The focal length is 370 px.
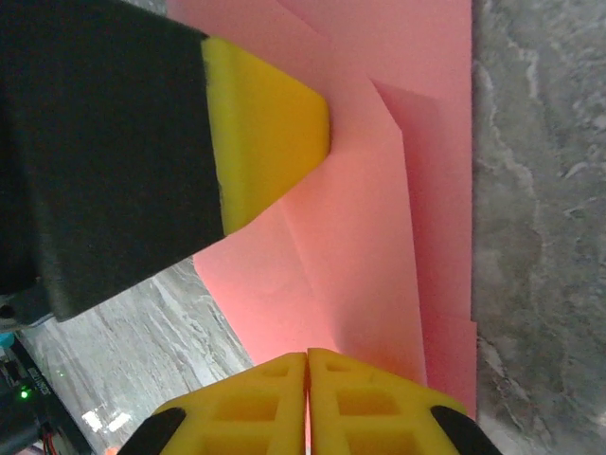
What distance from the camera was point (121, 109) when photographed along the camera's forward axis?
55 mm

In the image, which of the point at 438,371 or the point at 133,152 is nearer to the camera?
the point at 133,152

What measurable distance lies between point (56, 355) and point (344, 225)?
0.346m

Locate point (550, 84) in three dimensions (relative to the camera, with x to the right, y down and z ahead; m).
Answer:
(0.044, -0.025, 0.065)

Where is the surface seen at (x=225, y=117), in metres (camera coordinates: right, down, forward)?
(-0.014, -0.019, 0.064)

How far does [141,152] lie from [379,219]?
0.056 meters

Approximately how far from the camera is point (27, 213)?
0.052 m

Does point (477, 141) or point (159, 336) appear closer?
point (477, 141)

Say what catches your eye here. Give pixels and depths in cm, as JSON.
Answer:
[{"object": "paper", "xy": [379, 237], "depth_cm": 9.2}]

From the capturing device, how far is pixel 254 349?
13.7 centimetres

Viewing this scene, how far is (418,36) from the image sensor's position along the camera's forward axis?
0.252ft

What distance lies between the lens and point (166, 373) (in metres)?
0.192

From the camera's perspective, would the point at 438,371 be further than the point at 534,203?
Yes

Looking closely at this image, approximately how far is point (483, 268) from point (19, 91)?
8.6 centimetres

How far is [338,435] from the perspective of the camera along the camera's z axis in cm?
5.6

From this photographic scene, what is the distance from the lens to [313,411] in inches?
2.48

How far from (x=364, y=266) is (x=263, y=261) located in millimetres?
39

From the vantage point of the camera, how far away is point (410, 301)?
0.298ft
